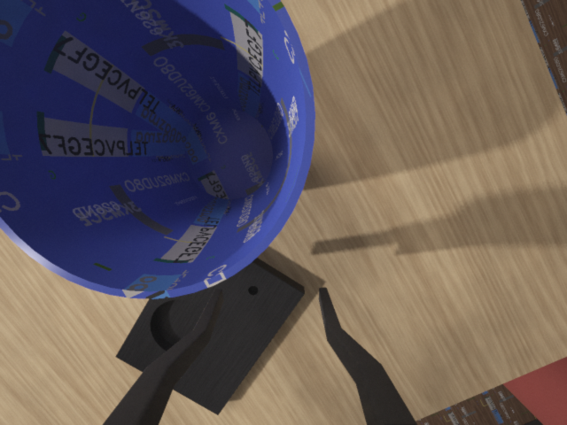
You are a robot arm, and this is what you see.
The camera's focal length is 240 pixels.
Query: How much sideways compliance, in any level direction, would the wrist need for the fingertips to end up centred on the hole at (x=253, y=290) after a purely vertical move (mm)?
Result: approximately 20 mm
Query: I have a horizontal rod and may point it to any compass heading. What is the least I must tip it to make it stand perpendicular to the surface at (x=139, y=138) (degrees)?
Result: approximately 12 degrees
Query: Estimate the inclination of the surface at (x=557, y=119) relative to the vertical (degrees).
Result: approximately 90 degrees
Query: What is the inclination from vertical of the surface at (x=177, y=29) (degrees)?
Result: approximately 8 degrees
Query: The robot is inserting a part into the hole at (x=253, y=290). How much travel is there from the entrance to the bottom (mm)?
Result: approximately 6 mm
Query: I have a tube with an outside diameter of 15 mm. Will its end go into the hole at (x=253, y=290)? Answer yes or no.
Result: no
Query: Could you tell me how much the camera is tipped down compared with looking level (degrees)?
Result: approximately 81 degrees
